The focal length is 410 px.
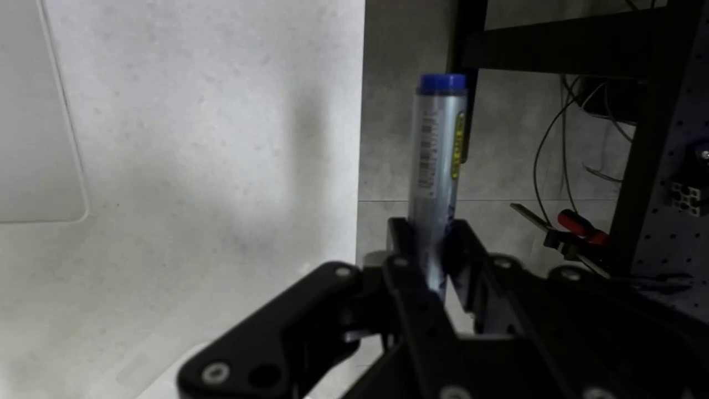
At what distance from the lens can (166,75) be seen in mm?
210

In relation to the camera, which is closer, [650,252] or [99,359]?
[99,359]

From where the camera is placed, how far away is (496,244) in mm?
1319

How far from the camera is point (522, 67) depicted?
29.76 inches

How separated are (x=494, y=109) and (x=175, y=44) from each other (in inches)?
42.95

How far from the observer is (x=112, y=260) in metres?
0.238

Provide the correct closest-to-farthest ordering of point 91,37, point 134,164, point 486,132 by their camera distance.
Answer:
point 91,37, point 134,164, point 486,132

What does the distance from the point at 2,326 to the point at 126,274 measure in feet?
0.268

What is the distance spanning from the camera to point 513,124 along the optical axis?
119.1cm

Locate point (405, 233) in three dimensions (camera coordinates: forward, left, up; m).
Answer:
(0.151, -0.018, -0.012)

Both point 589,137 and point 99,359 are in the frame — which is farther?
point 589,137

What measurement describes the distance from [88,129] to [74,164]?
0.020 m

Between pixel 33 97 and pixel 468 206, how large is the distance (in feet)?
3.850

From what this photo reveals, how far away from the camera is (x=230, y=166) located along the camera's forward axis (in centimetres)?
22.9

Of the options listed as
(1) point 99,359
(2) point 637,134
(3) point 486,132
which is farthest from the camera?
(3) point 486,132

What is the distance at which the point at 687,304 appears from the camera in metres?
0.474

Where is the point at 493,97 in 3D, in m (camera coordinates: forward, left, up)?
(1.153, -0.387, 0.296)

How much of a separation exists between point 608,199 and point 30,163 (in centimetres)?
150.7

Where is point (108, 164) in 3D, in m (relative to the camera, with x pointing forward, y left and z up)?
(0.220, 0.134, 0.020)

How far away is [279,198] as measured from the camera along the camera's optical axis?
0.785ft

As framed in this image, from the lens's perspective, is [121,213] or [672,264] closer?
[121,213]

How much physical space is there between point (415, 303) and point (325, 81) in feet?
0.510

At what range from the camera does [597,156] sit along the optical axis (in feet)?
4.190
